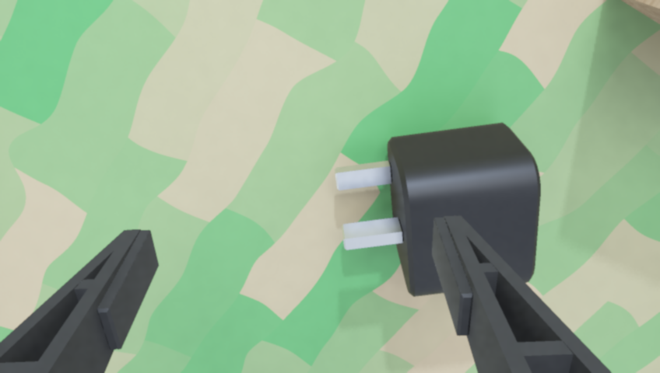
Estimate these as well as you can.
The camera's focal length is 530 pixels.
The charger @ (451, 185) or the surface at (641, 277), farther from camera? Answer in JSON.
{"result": "surface at (641, 277)"}
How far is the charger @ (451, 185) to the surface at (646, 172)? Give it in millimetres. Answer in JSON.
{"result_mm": 88}
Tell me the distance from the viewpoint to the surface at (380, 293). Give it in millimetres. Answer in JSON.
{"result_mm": 208}
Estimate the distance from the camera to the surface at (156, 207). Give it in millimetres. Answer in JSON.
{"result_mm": 185}
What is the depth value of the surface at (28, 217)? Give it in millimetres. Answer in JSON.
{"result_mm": 185}
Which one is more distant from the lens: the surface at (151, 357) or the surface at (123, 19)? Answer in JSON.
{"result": "surface at (151, 357)"}
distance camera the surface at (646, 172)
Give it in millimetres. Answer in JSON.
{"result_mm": 186}
